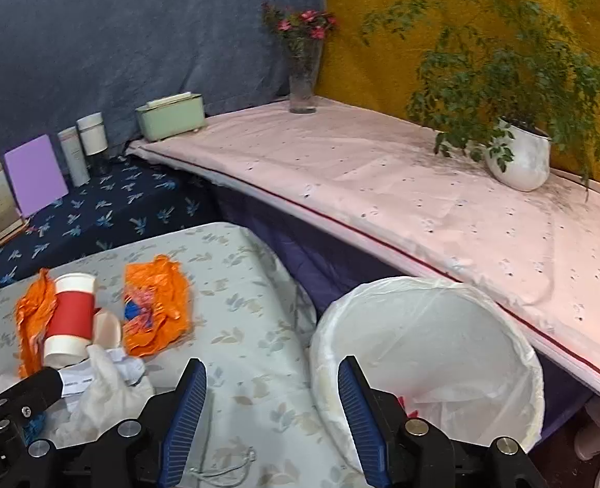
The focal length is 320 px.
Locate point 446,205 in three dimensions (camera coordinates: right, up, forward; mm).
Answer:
(243, 69, 494)

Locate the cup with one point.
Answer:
[73, 317]

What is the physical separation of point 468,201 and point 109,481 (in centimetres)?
59.0

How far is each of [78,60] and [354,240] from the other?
0.934 metres

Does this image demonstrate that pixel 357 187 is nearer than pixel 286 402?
No

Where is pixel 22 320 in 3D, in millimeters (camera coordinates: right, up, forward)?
(-268, -64, 217)

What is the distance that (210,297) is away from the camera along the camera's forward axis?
1.197ft

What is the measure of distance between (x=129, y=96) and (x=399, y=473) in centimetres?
109.9

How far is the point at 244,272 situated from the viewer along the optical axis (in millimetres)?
407

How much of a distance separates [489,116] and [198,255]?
66.4 centimetres

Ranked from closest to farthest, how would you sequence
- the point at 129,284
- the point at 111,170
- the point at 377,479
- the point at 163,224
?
the point at 377,479 → the point at 129,284 → the point at 163,224 → the point at 111,170

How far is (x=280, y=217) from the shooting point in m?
0.756

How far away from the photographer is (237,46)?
983mm

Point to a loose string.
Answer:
(223, 468)

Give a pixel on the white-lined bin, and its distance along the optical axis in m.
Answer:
(425, 354), 0.410 m

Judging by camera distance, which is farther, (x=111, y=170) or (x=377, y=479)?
(x=111, y=170)

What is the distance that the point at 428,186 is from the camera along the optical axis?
551 mm

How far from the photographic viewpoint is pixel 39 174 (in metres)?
0.703

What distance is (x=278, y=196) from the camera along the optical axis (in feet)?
1.707

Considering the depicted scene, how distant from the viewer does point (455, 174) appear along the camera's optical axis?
612 millimetres
